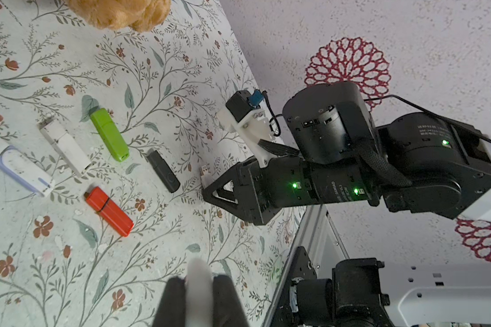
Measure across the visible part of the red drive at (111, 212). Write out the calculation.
Actual span: about 5.7 cm
Endpoints: (90, 192), (130, 231)
Apparent span = sqrt((130 - 90)^2 + (231 - 192)^2) = 56 px
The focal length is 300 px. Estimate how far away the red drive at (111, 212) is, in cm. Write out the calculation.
Depth = focal length * actual span / apparent span = 300 * 5.7 / 56 = 30.5 cm
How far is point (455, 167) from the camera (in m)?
0.246
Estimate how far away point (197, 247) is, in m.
0.386
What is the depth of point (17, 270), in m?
0.234
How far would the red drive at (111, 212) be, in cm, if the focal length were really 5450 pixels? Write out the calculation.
Depth = focal length * actual span / apparent span = 5450 * 5.7 / 56 = 554.7 cm
